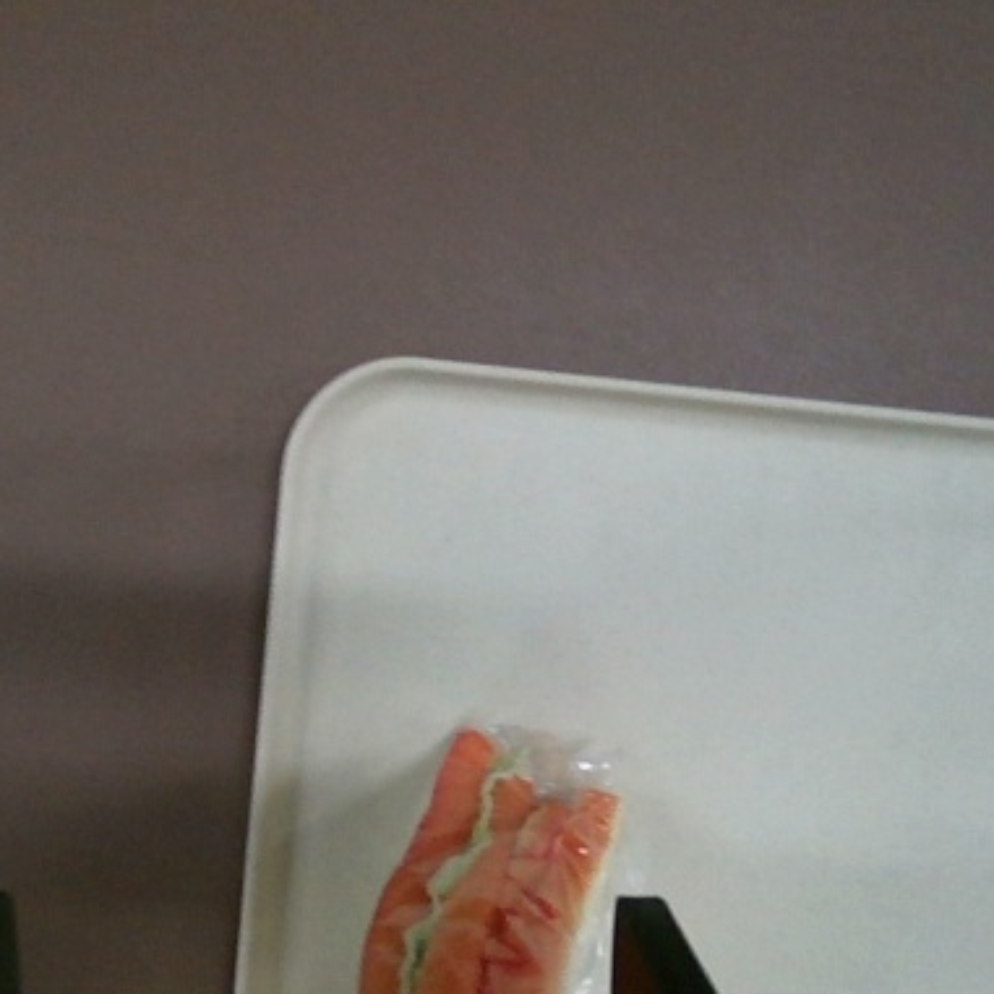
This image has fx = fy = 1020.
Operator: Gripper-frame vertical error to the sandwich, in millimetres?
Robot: 41 mm down
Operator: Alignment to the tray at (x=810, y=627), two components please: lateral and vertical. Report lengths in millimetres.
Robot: 131 mm right, 20 mm up
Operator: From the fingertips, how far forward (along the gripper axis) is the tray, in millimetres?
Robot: around 130 mm
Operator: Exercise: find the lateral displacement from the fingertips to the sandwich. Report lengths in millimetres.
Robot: 31 mm right
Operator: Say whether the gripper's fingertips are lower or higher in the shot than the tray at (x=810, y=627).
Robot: lower
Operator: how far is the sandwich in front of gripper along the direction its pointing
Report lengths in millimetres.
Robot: around 54 mm
